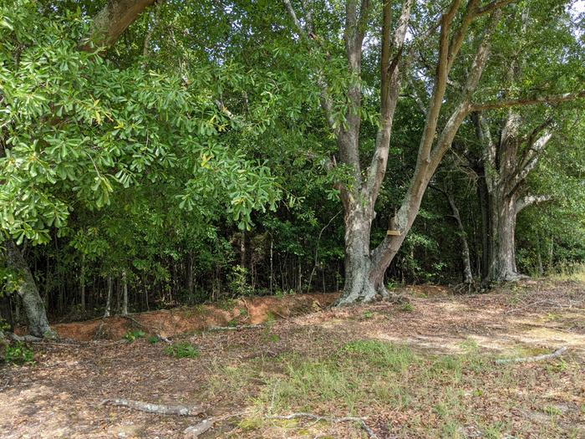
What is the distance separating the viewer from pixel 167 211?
488 centimetres

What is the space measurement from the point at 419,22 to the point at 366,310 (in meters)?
6.33

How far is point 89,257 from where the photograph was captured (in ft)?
20.4

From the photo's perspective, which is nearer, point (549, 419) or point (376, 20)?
point (549, 419)

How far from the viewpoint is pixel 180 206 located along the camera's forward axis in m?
3.16

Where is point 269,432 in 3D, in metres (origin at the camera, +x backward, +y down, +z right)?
(-2.71, 1.35, -0.15)

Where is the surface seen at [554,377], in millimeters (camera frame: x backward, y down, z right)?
(-3486, 1290, 2141)

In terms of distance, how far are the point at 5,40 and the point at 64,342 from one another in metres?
4.33

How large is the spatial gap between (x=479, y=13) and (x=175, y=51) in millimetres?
4384

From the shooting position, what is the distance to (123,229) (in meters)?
5.59

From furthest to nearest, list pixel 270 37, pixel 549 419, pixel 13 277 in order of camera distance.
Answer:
pixel 270 37 > pixel 13 277 > pixel 549 419

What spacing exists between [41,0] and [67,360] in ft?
13.1

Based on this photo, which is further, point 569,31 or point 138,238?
point 569,31

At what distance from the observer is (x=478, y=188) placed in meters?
12.9

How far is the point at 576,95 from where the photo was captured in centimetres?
691

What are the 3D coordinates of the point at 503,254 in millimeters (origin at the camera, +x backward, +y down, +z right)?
(-11016, 906, 5447)

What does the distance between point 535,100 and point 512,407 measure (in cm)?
586

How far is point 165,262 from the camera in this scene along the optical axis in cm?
1039

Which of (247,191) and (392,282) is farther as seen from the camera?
(392,282)

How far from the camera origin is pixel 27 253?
837 cm

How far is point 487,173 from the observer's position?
37.2ft

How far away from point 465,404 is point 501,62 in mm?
8266

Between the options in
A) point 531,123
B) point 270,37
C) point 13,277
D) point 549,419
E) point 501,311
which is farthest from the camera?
point 531,123
